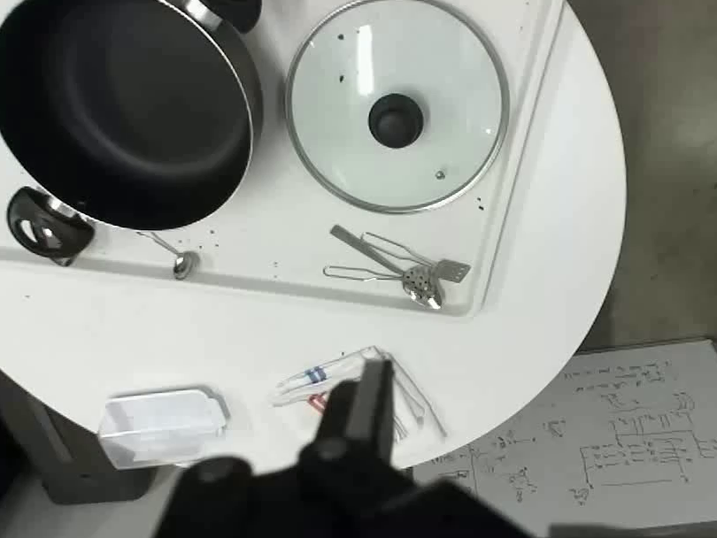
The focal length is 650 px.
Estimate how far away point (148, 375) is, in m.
0.939
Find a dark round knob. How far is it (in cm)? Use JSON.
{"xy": [396, 120], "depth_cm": 68.3}
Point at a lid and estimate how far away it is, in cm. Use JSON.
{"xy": [396, 76], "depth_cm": 70.8}
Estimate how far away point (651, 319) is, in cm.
170.3
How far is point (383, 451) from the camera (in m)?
0.126
